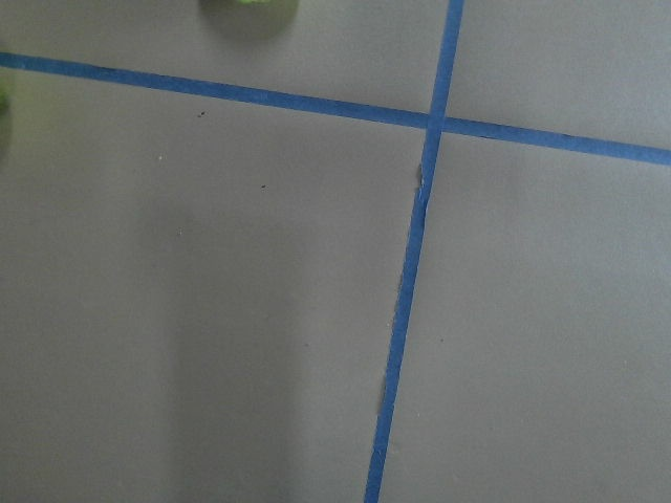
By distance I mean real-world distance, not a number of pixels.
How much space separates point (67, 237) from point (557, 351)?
1.153 feet

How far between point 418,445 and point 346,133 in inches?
8.82

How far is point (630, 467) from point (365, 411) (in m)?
0.189

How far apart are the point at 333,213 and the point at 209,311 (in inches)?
4.42

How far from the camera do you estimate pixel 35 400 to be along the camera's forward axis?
35.2 cm

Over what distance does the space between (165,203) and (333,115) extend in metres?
0.132

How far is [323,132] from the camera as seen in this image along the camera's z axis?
0.330m

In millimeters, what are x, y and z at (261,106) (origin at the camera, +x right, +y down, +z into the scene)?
(-51, -98, 331)

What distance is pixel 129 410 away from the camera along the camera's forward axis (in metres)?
0.350

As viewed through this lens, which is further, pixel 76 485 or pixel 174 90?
pixel 76 485

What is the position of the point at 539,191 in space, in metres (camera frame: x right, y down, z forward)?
(0.137, -0.040, 0.327)

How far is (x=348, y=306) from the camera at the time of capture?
1.108ft

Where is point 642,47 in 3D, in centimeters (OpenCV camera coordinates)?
(20.1, -13.3, 31.8)

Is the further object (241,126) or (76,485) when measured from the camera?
(76,485)

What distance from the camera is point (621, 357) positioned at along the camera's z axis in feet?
1.091

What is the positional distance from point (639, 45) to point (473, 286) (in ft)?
0.630

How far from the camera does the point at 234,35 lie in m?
0.328

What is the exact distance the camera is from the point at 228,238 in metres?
0.338

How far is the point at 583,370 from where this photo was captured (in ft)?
1.096

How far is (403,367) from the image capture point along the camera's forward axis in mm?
339
